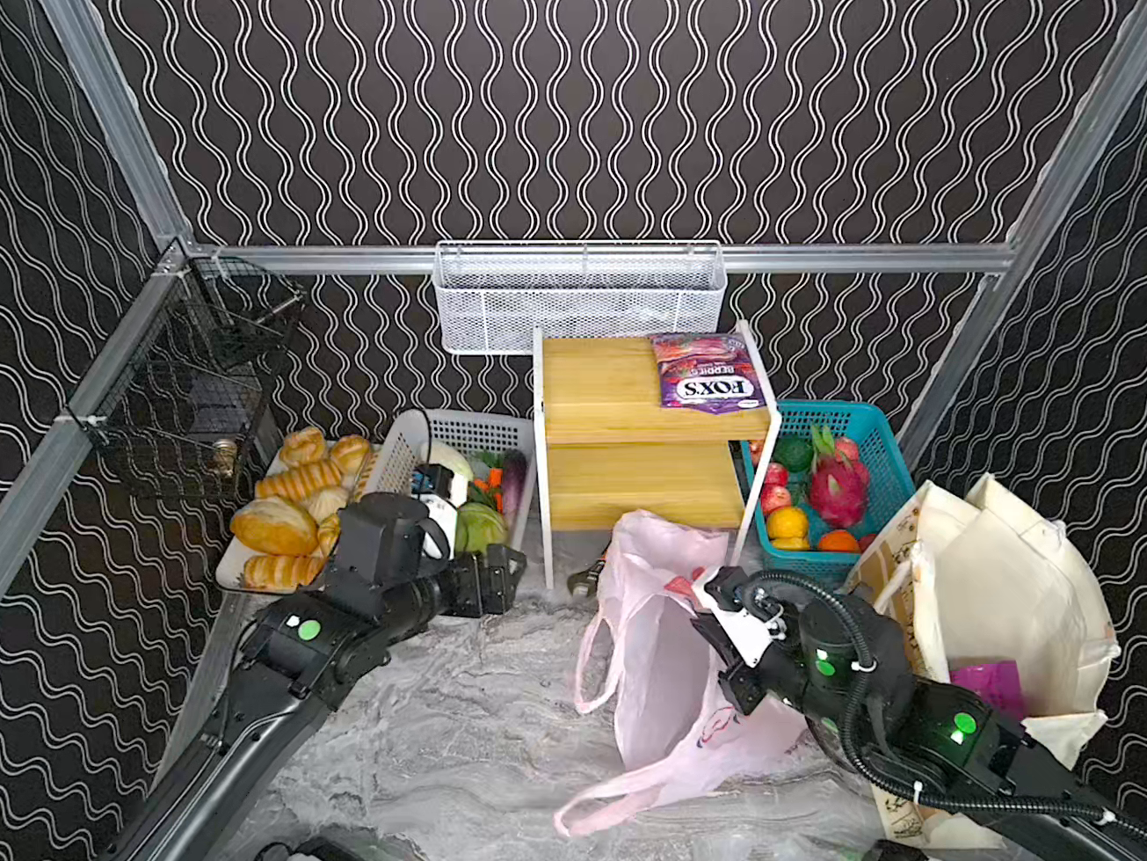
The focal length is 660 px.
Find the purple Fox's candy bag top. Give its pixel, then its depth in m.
(706, 373), 0.820 m
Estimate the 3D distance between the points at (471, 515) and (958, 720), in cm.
71.1
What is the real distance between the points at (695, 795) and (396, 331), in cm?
82.2
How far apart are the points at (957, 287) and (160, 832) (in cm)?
118.5
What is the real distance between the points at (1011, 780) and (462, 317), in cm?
76.7
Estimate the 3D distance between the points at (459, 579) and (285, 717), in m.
0.213
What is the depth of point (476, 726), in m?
0.909
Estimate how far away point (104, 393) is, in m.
0.746
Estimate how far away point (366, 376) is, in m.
1.141
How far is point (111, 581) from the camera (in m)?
0.806
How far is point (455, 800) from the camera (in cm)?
84.5
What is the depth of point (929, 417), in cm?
116.2
